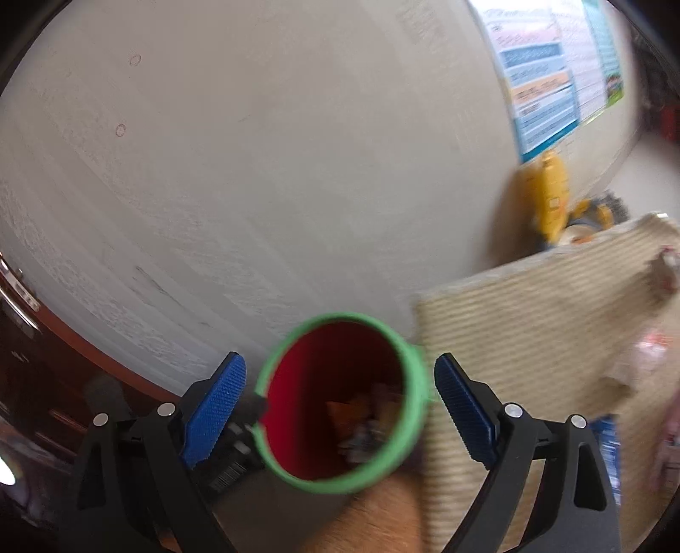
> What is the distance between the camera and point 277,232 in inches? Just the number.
16.3
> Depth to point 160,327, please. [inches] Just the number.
17.4
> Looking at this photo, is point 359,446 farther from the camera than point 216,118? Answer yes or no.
yes
